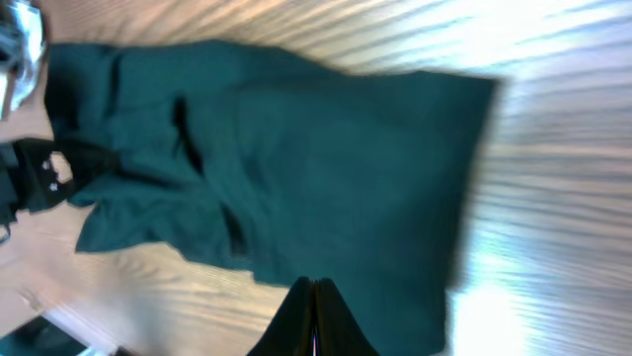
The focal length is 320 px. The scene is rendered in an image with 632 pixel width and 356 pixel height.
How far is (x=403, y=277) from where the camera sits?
221 millimetres

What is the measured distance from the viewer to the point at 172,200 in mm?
319

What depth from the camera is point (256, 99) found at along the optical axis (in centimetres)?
23.7

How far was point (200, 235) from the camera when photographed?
0.318 metres

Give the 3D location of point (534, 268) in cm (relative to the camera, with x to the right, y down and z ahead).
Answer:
(12.4, 5.1, 17.7)

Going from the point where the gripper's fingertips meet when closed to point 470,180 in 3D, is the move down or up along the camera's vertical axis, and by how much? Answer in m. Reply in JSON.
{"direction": "up", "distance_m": 0.033}

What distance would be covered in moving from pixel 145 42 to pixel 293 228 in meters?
0.222

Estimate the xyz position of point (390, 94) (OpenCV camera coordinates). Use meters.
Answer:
(0.046, -0.049, 0.191)

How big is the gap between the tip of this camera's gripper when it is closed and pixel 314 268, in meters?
0.168

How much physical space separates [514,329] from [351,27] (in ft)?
0.686

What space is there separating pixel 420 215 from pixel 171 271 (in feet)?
1.049

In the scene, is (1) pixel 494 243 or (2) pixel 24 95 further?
(2) pixel 24 95

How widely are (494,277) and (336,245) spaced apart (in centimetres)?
10.5

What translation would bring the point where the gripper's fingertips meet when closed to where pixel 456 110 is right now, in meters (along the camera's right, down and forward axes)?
(0.079, -0.071, 0.080)

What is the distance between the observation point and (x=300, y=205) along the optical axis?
247mm

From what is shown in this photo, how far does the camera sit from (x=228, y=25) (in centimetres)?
24.2

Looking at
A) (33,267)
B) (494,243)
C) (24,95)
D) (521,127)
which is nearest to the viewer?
(521,127)

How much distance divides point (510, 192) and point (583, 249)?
0.044 metres

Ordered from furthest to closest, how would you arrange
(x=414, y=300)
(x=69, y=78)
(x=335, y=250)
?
(x=69, y=78), (x=335, y=250), (x=414, y=300)

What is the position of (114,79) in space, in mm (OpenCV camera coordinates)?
(-201, -98, 321)

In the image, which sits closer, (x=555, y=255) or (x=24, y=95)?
(x=555, y=255)

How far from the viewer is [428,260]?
0.209 m

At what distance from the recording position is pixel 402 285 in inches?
8.78

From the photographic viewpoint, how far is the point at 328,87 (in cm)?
21.0

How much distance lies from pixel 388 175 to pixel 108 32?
0.318m

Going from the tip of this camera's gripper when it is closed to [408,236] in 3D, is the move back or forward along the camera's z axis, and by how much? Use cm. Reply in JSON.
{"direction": "forward", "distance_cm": 11.5}
